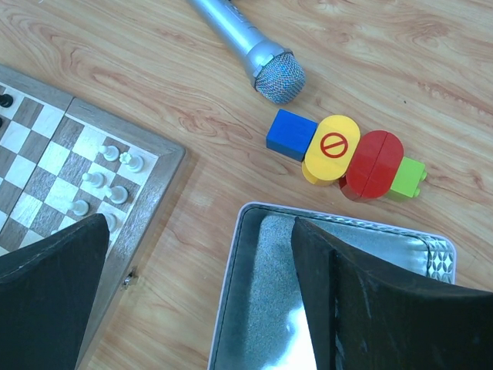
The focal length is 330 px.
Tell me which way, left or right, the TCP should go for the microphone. right
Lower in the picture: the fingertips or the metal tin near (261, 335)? the metal tin near (261, 335)
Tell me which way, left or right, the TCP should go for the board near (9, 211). left
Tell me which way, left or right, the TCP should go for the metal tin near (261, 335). right
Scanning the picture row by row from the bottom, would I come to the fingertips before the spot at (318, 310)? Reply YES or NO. NO
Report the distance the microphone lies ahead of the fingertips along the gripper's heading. 19 centimetres
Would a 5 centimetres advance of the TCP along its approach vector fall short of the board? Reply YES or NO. YES
